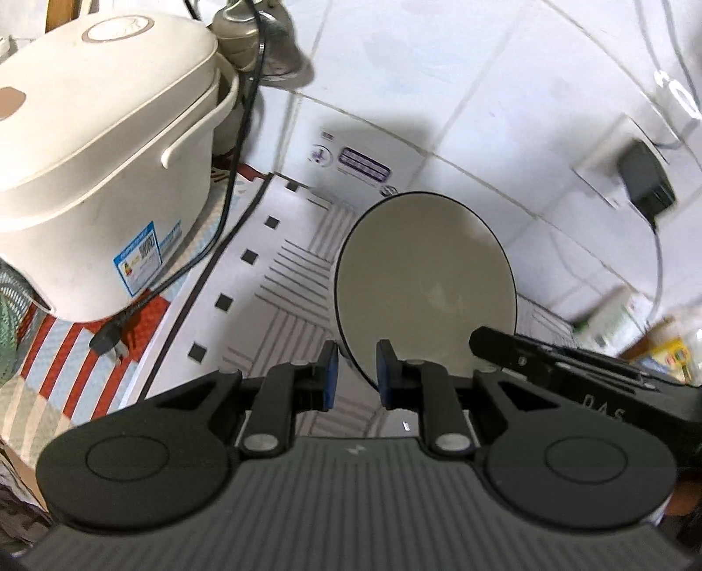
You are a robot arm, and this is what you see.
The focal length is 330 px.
Could you check which is nearer to the camera, the spot at pixel (393, 211) or the spot at pixel (571, 286)? Use a full sentence.
In the comparison between the spot at pixel (393, 211) and the spot at pixel (571, 286), the closer to the camera is the spot at pixel (393, 211).
Tell me the distance between the camera and the spot at pixel (221, 408). Use a full sentence.
Looking through the camera, the spot at pixel (221, 408) is about 0.073 m away.
What distance is there between the spot at pixel (364, 58) and the spot at pixel (459, 290)? Use a full sentence.
The spot at pixel (364, 58) and the spot at pixel (459, 290) are 0.232 m apart.
I need to know which of the spot at pixel (459, 290) and the spot at pixel (364, 58) is farther from the camera. Use a full sentence.
Between the spot at pixel (459, 290) and the spot at pixel (364, 58), the greater distance from the camera belongs to the spot at pixel (364, 58).
Find the distance between the spot at pixel (178, 27) and the camera. Use a full sentence.
The spot at pixel (178, 27) is at a depth of 0.171 m.
